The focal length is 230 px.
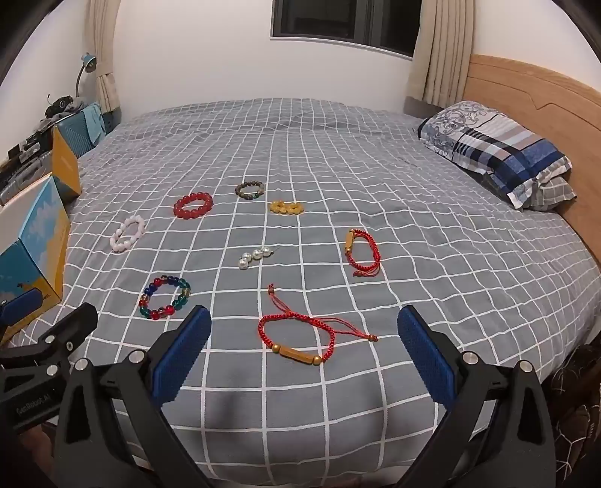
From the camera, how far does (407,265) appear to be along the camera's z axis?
0.945 ft

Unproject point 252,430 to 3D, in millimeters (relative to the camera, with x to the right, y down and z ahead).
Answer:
(-42, 143, 132)

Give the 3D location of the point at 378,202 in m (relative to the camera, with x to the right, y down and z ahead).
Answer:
(0.128, -0.076, 0.399)

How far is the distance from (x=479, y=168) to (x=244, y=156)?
72.0 centimetres

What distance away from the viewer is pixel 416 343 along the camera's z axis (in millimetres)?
89

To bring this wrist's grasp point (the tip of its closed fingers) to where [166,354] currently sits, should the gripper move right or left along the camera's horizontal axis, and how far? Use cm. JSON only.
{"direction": "left", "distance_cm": 5.2}

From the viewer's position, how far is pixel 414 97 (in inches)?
38.01

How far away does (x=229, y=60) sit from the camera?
87.6 centimetres

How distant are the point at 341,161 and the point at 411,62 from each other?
3.322ft

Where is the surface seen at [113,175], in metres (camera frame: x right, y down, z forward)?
(-0.574, -0.204, 0.484)

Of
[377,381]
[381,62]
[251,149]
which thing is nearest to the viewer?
[377,381]

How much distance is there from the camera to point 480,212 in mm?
397

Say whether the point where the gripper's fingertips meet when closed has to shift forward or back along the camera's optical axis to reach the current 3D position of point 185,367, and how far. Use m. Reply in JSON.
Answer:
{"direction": "back", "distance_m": 0.053}

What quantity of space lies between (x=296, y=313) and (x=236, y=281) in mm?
80

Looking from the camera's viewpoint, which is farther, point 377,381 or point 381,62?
point 381,62

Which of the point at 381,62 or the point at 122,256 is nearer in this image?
the point at 122,256

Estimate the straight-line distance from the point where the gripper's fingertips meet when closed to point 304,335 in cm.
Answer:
9.0

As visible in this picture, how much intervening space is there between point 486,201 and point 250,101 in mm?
1113

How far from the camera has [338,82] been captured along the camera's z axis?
3.330 feet

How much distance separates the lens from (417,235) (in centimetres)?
33.9

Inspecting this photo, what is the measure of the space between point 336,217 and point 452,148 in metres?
0.68

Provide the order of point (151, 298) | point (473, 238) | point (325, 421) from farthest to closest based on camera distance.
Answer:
point (473, 238)
point (151, 298)
point (325, 421)

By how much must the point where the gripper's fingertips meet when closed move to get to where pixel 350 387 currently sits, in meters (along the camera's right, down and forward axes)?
(0.035, 0.082, 0.034)

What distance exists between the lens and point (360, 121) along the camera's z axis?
0.92 meters

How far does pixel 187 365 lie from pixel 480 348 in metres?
0.27

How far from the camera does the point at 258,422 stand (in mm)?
138

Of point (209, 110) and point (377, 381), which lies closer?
point (377, 381)
